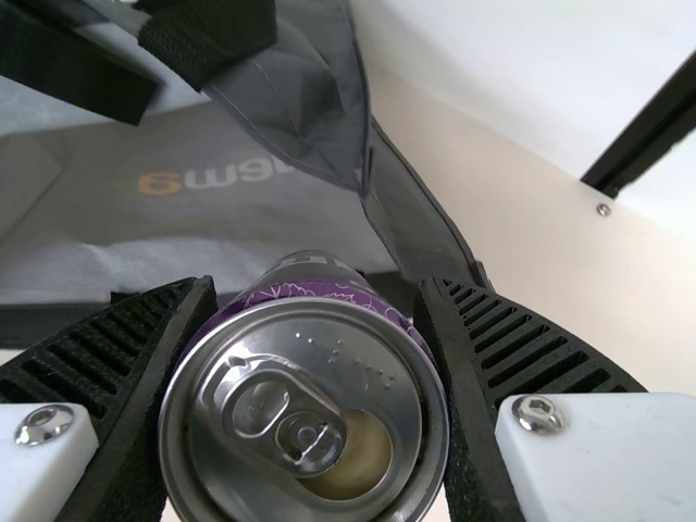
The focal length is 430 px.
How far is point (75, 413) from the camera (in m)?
0.064
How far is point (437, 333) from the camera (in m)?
0.092
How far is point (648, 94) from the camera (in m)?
0.350
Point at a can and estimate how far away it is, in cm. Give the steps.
Pixel: (306, 407)
Opposite edges: (170, 386), (442, 386)
Size in pixels = 442 - 170 = 272 px
Real size ≈ 5.2 cm
Depth = focal length × real size / size in pixels = 430 × 5.2 / 272 = 8.2 cm
